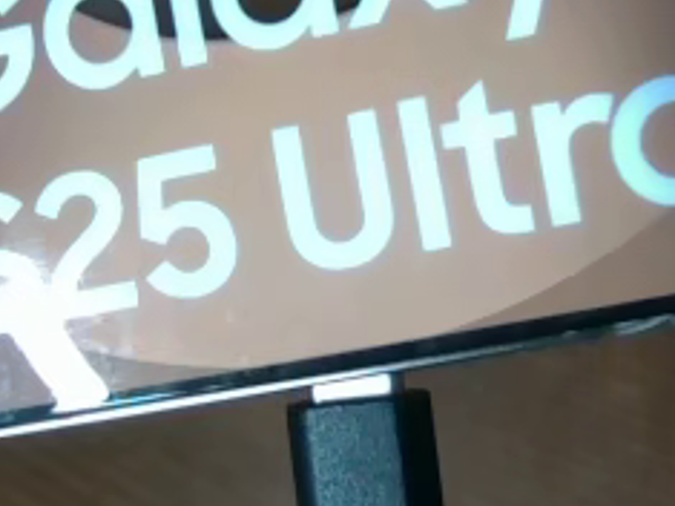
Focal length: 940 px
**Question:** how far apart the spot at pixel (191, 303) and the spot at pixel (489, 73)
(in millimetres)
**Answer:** 30 mm

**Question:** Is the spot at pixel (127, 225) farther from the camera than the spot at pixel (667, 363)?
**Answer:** No

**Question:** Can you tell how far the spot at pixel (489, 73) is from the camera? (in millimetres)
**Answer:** 73 mm

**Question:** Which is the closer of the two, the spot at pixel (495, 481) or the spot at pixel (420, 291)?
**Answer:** The spot at pixel (420, 291)

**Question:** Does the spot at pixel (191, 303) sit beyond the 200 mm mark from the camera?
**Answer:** No

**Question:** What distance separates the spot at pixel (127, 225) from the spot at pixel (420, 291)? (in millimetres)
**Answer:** 24 mm

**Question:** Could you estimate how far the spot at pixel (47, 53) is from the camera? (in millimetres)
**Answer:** 79 mm

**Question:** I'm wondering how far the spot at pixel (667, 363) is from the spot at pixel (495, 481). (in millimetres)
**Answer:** 62 mm

